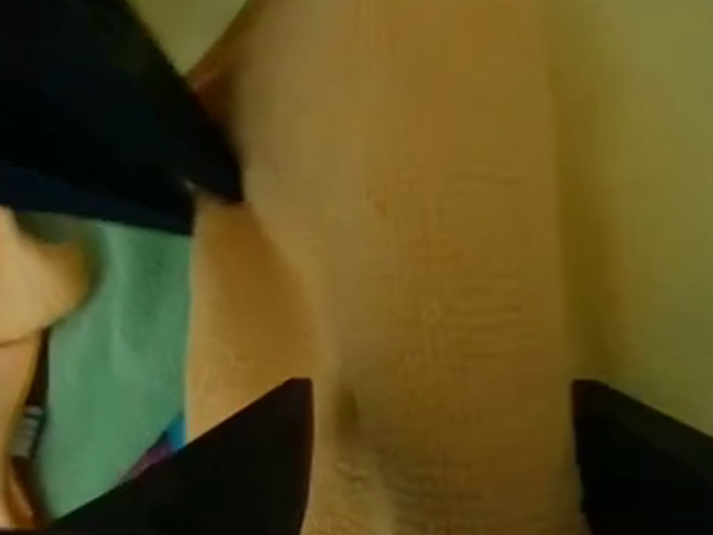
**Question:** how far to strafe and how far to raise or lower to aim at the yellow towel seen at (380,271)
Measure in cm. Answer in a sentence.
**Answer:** The move is 1.3 cm to the left and 2.4 cm up.

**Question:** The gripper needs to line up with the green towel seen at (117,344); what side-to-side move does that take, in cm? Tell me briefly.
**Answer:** About 10.1 cm to the left, I think.

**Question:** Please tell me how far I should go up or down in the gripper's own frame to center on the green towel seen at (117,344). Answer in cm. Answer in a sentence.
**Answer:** For the arm to point straight at the green towel seen at (117,344), its up/down shift in the gripper's own frame is 2.8 cm down.

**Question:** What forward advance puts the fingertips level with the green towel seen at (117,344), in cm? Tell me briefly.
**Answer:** 9.4 cm from the fingertips.

